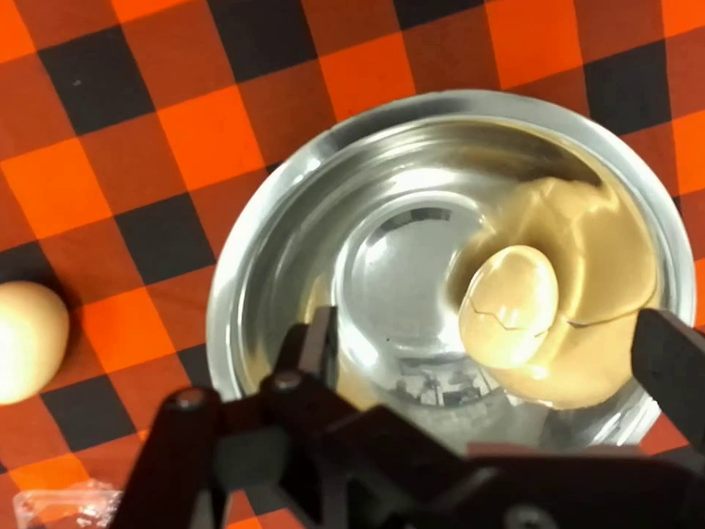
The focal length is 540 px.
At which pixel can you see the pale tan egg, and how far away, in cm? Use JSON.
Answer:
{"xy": [507, 304], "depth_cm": 26.8}

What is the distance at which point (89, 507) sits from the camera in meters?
0.34

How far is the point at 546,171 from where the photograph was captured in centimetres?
22.9

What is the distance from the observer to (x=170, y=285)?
0.29 meters

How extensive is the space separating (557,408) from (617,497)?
19.7 centimetres

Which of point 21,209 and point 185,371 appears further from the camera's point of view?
point 185,371

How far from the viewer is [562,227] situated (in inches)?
9.98

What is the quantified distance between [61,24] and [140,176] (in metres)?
0.07

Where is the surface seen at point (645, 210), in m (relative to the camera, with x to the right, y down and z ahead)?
(0.116, -0.021, 0.208)

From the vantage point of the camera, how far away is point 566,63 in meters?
0.26

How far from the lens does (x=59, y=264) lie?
11.27 inches

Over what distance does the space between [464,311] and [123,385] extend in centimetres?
19.4

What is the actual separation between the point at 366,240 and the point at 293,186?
85 millimetres

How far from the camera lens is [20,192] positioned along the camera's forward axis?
0.27 meters

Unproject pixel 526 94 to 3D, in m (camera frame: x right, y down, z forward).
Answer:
(0.085, -0.084, 0.261)

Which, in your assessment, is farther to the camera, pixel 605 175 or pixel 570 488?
pixel 605 175

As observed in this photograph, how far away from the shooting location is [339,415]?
103 mm

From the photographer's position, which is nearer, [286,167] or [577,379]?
[286,167]
